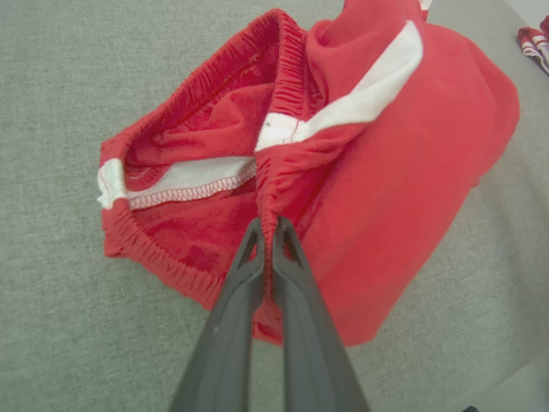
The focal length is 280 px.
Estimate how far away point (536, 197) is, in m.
0.23
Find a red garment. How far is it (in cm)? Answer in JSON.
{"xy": [337, 125], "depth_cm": 11.3}
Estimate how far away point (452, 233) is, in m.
0.19
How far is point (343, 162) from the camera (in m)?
0.12
